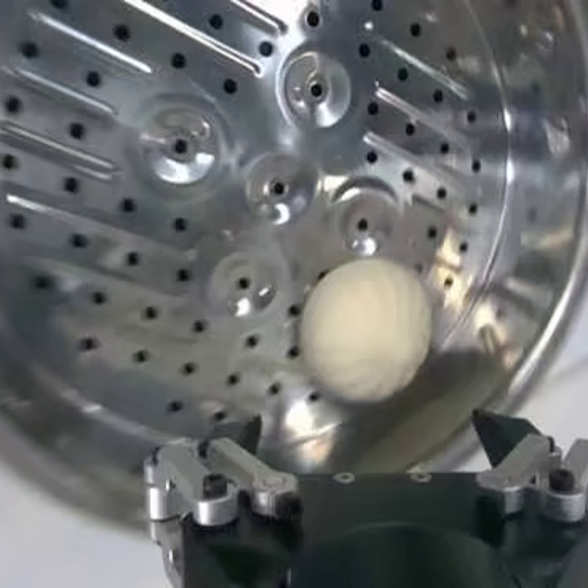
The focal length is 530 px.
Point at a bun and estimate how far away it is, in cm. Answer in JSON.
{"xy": [366, 328], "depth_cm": 26.8}
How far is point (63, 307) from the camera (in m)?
0.244
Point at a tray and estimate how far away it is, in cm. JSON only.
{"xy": [135, 224], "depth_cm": 24.6}
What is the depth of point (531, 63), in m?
0.259
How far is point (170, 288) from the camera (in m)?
0.260
